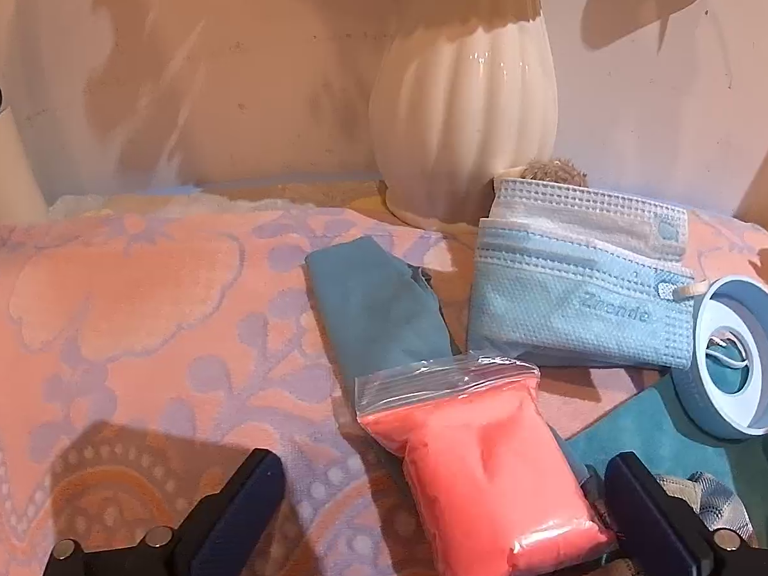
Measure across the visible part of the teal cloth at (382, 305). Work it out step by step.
Actual size ≈ 4.2 cm
Edges: (322, 330), (430, 287)
Size in the image = sqrt((430 - 322)^2 + (330 - 287)^2) = 116 px
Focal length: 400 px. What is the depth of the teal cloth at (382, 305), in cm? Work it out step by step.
Depth = focal length * actual size / size in the image = 400 * 4.2 / 116 = 14.5 cm
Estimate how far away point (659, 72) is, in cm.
19.7
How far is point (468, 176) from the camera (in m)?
0.159
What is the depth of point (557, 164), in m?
0.142
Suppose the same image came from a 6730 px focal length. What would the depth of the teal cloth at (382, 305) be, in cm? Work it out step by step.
Depth = focal length * actual size / size in the image = 6730 * 4.2 / 116 = 243.7 cm
